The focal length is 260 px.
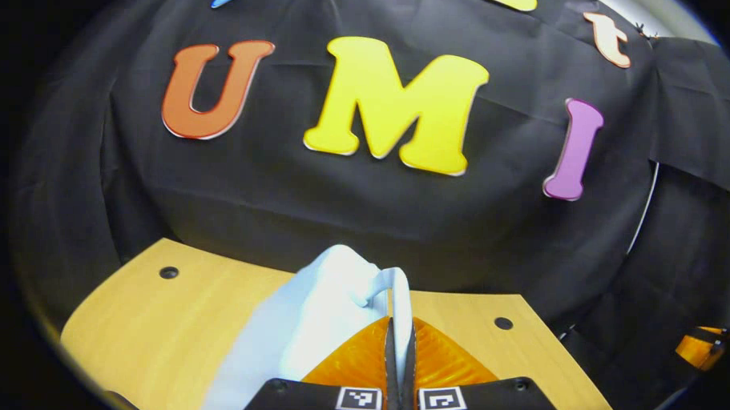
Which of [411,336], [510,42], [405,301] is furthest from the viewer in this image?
[510,42]

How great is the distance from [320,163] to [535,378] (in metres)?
0.67

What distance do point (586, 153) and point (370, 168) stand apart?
553 mm

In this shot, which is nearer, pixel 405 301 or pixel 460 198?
pixel 405 301

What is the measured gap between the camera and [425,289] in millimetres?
587

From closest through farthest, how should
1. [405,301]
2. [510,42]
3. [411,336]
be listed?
[411,336] < [405,301] < [510,42]

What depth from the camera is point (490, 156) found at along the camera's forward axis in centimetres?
47.8

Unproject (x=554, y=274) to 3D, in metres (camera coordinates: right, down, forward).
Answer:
(0.546, 0.234, 0.567)

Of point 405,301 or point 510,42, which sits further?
point 510,42

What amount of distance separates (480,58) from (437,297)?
641 millimetres

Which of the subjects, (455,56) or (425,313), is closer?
(455,56)

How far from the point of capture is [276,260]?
564 mm

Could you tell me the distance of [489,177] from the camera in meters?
0.49

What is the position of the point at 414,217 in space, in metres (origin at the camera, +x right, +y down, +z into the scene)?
(0.104, 0.030, 0.523)

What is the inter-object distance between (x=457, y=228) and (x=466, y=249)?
69 mm

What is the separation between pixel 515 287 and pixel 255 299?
0.67 m

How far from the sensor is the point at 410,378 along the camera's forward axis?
0.242 feet

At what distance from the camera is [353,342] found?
106 mm

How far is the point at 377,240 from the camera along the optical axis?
1.776 feet

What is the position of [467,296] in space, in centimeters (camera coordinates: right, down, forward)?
(25.9, 27.3, 58.1)

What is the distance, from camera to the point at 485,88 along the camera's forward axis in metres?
0.44

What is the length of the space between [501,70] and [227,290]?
2.625 feet

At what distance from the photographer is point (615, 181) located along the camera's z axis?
1.507 feet
